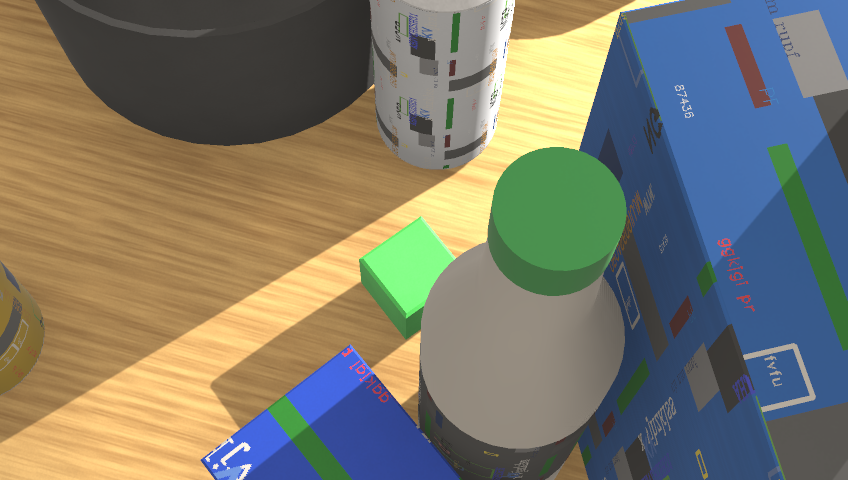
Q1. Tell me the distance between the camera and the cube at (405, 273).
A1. about 0.48m

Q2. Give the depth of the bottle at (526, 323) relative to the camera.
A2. about 0.30m

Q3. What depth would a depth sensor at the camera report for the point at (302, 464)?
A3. about 0.41m

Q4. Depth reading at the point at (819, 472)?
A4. about 0.26m

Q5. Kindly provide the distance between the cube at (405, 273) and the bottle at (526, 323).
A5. about 0.18m

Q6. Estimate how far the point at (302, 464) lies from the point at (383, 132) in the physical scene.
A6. about 0.17m

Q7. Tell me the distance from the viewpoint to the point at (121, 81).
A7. about 0.49m

